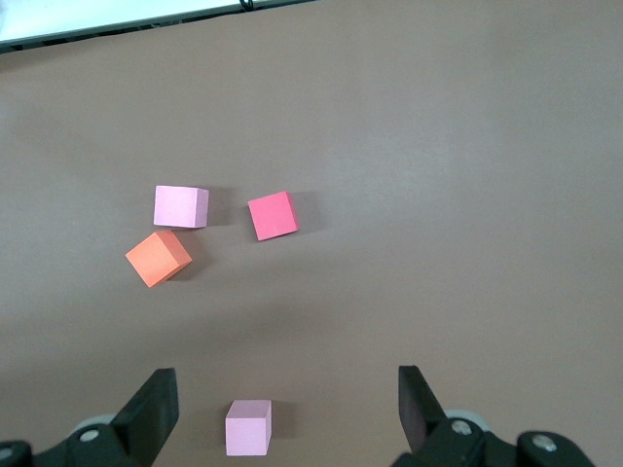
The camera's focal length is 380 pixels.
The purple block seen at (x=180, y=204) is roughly 78 mm across.
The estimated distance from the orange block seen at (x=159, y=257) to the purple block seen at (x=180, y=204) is 85 mm.
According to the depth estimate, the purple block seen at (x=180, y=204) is 554 mm from the camera.
